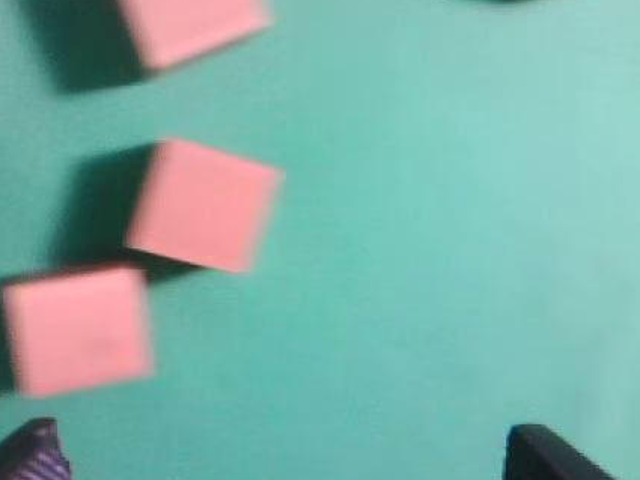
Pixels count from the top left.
Need the camera-distance difference: the spot at pixel (217,473) minus the spot at pixel (26,461). I need it in centimeters. No need to be exact. Use a full sentence.

Seen from the camera, the spot at pixel (217,473) lies further off than the spot at pixel (26,461) by about 13 cm.

Camera-to-spot at pixel (463,345) range in centimeters? No need to be exact. Use a full sentence.

The camera is separated from the spot at pixel (463,345) by 24 cm.

Which sits closer to the camera, the spot at pixel (357,56) or the spot at pixel (583,476), in this frame? Use a full sentence.

Out of the spot at pixel (357,56) and the spot at pixel (583,476), closest to the camera is the spot at pixel (583,476).

Depth of the spot at pixel (6,136) from the viewer in centimeters? No need to be exact. Use a full sentence.

Along the camera's viewing axis, the spot at pixel (6,136) is 20 cm out.

